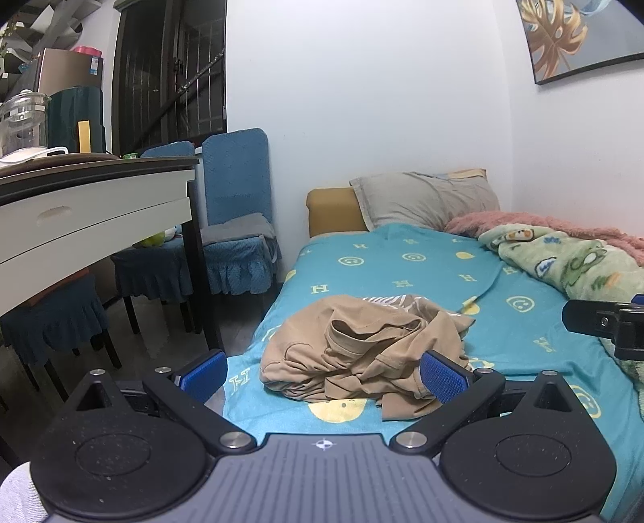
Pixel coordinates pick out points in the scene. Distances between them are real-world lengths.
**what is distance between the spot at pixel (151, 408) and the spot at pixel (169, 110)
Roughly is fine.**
Looks like 1.9 m.

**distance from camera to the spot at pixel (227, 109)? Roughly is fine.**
It's about 1.3 m away.

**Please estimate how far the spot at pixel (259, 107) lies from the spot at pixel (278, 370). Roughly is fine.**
Around 1.4 m, point to point.

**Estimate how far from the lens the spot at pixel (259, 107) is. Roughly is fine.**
The spot at pixel (259, 107) sits about 1.3 m away.

